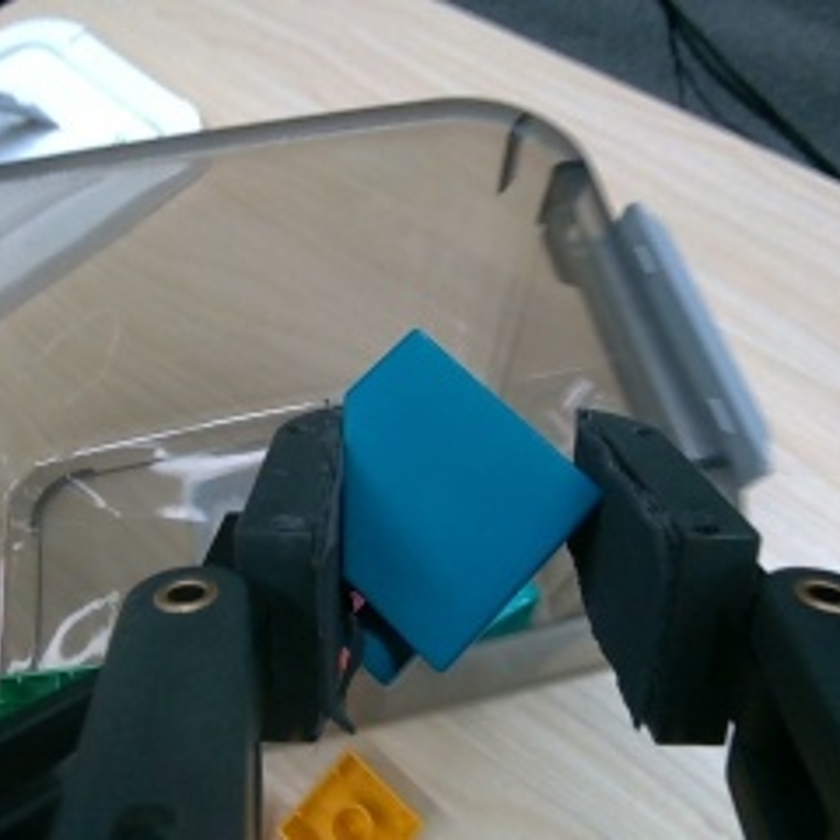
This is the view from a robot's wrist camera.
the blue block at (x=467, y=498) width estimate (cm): 3
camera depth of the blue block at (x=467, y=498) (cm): 9
